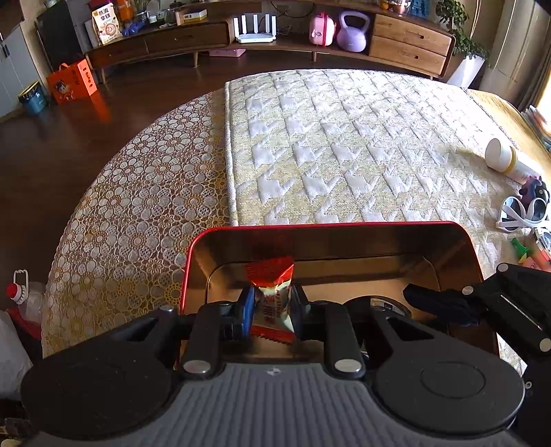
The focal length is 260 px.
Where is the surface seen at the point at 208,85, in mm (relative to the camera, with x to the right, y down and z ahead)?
(-367, -823, 1279)

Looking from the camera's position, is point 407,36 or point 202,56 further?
point 202,56

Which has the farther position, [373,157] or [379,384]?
[373,157]

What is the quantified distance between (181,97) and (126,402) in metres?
1.482

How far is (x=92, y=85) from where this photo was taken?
1.366 meters

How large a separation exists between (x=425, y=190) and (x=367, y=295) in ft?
0.461

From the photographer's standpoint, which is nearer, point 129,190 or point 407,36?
point 129,190

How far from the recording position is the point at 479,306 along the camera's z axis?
9.9 cm

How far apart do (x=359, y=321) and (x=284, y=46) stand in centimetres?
162.6

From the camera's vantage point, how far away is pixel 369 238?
15.7cm

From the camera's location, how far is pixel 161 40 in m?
1.197

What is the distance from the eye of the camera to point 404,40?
3.373 ft

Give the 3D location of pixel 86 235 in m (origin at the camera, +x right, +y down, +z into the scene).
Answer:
(-0.193, 0.006, 0.219)

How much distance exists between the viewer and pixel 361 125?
0.290 metres

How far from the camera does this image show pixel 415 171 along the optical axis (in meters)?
0.251

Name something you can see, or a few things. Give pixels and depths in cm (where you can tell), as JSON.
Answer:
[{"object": "red tin", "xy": [469, 249], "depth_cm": 13.4}, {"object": "red candy packet", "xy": [271, 292], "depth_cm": 14.1}, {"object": "white bottle", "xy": [506, 162]}]

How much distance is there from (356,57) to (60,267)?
163.8cm

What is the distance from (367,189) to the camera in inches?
9.26
